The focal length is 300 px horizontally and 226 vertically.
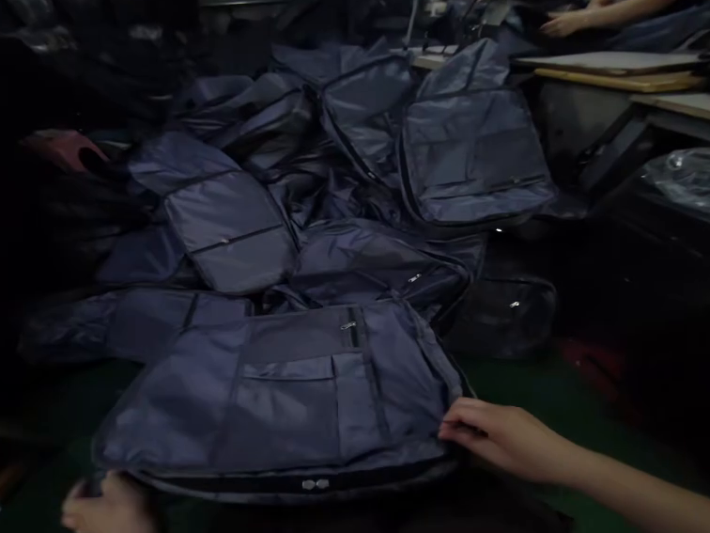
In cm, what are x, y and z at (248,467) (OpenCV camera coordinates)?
(-11.4, 28.5, 27.5)

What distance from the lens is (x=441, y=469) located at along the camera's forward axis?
0.929ft

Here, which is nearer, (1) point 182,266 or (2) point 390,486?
(2) point 390,486

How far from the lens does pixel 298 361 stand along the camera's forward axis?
42.4cm

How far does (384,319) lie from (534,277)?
29.51 inches

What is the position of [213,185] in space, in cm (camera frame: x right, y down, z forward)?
(-43.7, -32.5, 93.1)

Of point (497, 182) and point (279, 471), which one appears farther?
point (497, 182)

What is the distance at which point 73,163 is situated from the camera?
1491 mm

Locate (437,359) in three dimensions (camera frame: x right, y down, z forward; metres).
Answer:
(0.114, 0.172, 0.403)

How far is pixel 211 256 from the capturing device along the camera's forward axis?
3.078ft

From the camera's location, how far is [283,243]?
0.944 meters

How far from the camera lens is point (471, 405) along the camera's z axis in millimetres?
294

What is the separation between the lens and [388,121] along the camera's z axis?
0.991 meters

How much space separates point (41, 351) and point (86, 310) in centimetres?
21.0

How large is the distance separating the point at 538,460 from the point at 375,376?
0.663ft

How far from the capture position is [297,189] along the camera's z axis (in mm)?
1077

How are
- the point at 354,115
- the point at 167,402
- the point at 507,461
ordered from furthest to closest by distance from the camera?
the point at 354,115 → the point at 167,402 → the point at 507,461

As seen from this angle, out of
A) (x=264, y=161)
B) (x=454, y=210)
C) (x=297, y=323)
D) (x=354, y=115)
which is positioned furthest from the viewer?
(x=264, y=161)

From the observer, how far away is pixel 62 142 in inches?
59.33

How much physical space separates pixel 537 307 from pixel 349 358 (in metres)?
0.813

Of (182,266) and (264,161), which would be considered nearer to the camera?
(182,266)

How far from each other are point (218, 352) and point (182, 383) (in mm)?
80

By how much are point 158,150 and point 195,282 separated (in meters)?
0.604
